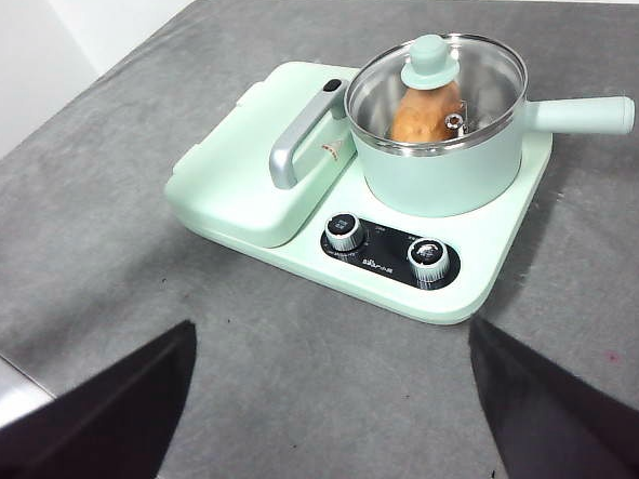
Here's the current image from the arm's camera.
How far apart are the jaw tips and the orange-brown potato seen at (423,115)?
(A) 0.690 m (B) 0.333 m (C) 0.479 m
B
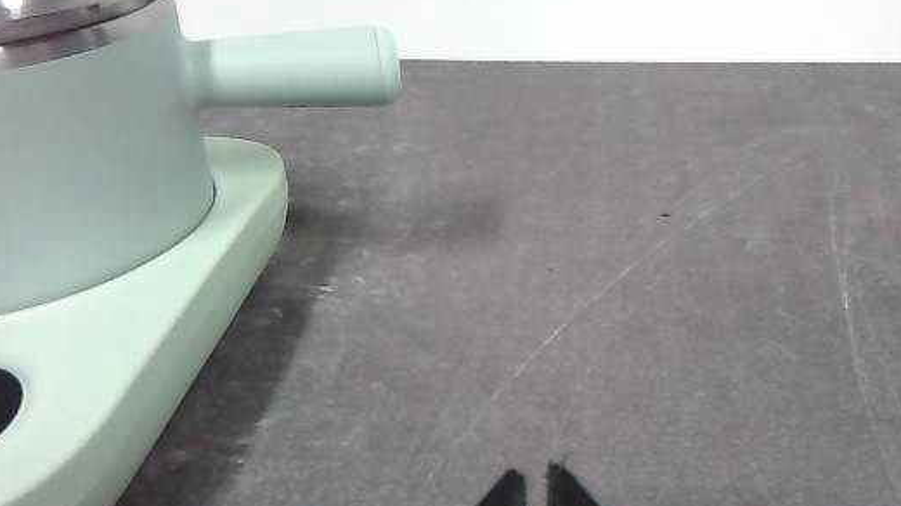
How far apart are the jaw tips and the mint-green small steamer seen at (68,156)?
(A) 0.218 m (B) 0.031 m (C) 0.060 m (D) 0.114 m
A
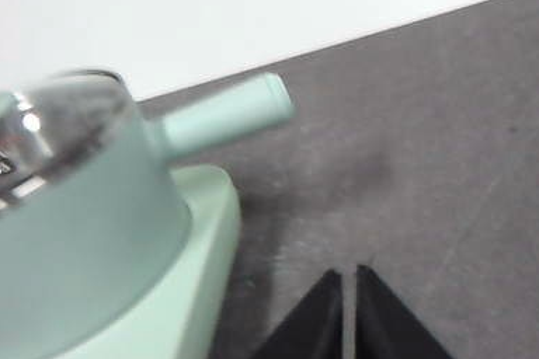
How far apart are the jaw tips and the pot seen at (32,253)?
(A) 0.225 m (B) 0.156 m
A
